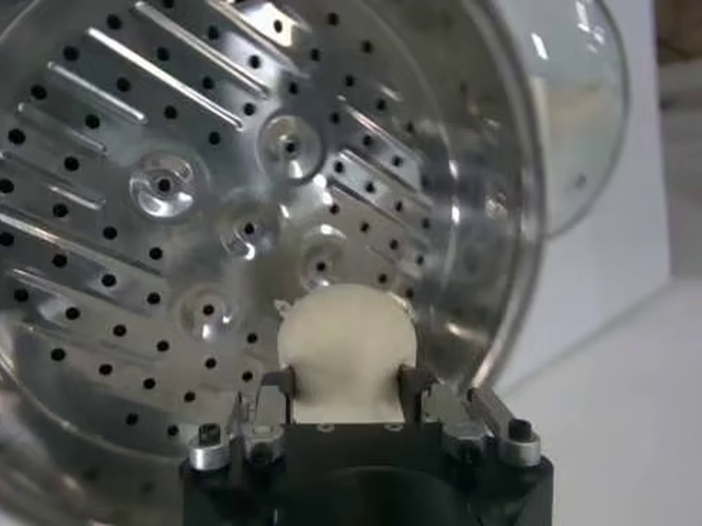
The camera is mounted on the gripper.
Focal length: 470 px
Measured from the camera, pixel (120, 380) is 25 cm away.
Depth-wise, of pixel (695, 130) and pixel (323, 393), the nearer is pixel (323, 393).
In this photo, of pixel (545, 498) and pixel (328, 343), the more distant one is pixel (328, 343).
